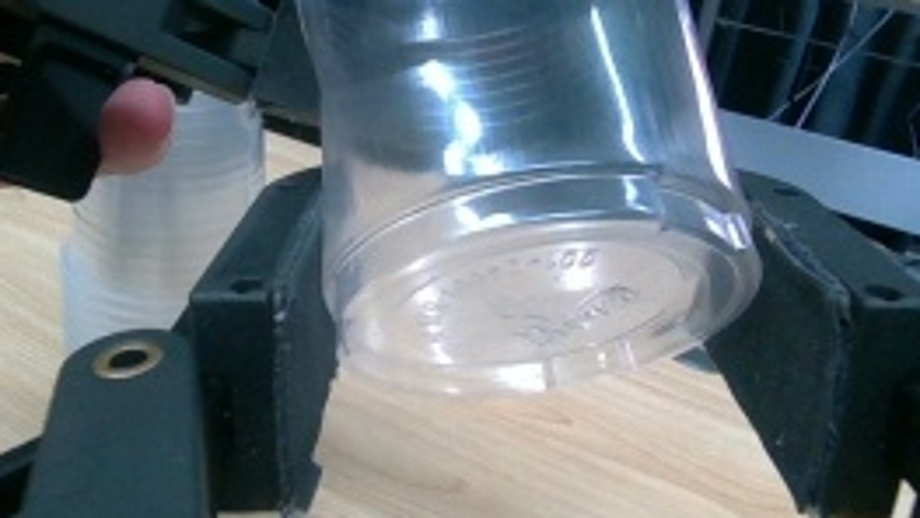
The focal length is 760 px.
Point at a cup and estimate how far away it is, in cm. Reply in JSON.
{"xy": [540, 260], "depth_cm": 7.9}
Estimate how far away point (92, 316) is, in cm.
23.1
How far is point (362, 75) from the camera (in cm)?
8.4
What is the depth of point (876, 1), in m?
0.953
